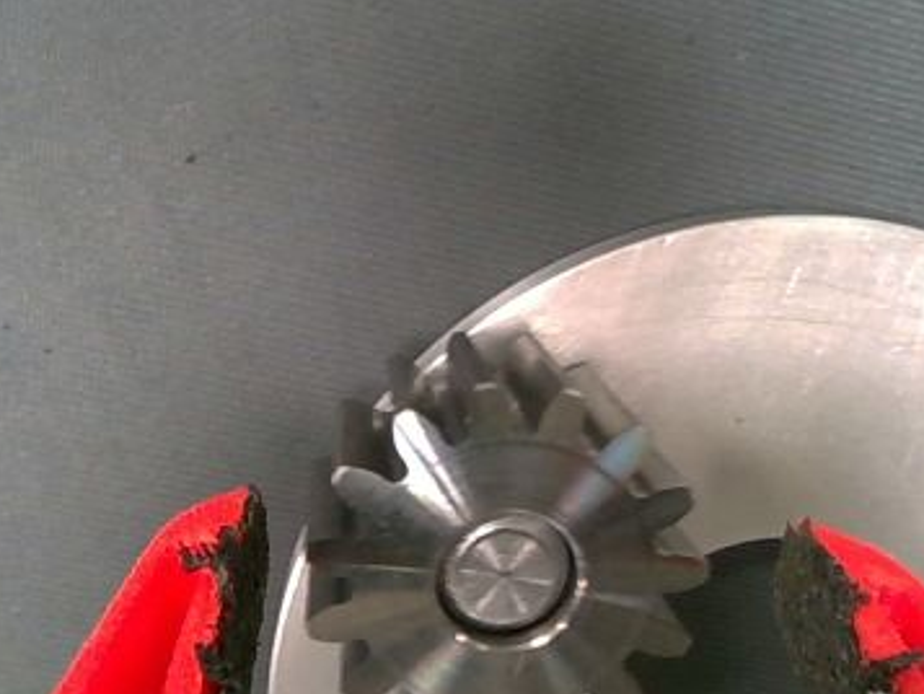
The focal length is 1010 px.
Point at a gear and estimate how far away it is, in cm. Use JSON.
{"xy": [493, 583], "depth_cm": 9.3}
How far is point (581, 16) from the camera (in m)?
0.127
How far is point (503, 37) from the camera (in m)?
0.127
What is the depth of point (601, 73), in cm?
12.9
